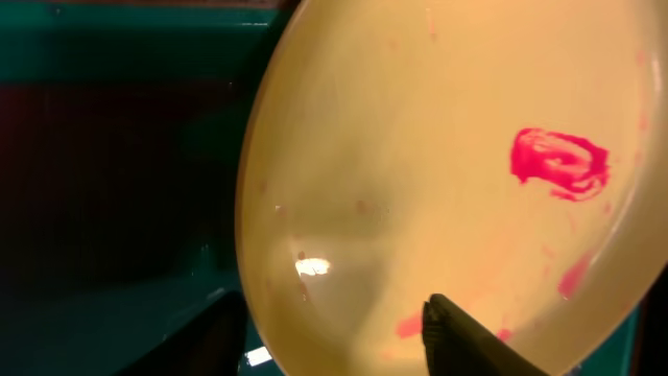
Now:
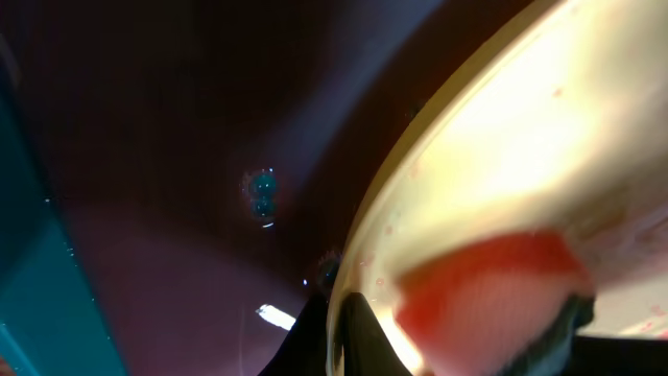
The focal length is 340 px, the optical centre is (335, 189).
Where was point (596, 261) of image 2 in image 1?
out of view
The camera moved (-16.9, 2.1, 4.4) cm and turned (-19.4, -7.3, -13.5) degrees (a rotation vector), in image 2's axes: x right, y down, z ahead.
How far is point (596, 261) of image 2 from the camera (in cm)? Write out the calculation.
Same point in image 1: out of view, so can't triangulate
Estimated depth ≈ 12.2 cm
